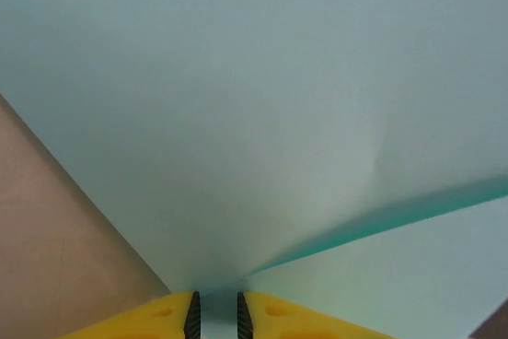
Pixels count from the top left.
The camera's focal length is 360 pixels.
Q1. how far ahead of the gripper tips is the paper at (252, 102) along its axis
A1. 1.1 inches

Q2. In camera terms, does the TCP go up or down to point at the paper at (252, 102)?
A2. Up

